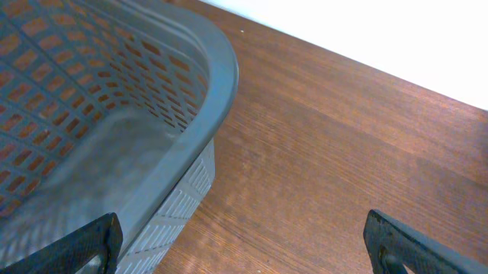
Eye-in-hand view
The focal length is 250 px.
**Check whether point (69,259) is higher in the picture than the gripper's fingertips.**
no

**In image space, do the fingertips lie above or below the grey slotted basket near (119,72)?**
below

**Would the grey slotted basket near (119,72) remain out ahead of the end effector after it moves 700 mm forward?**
no

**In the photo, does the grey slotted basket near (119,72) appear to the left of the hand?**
yes

